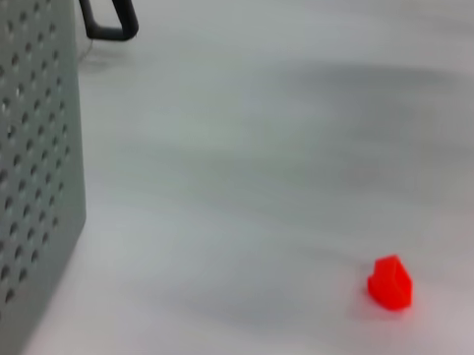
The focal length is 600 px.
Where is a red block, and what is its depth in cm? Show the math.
Position in the image: (390, 283)
Opposite edges: (389, 255), (389, 311)
Span in pixels = 311 - 255 = 56 px
Real span ≈ 2.3 cm
Depth = focal length × real span / span in pixels = 600 × 2.3 / 56 = 24.6 cm
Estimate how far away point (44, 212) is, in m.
0.221
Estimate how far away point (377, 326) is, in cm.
23.7
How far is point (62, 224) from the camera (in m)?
0.241
